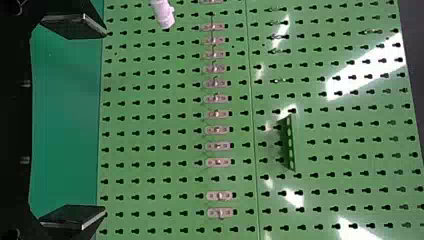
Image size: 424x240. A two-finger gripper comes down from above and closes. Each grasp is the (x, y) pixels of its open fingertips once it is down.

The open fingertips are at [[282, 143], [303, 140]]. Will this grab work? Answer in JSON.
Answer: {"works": true}

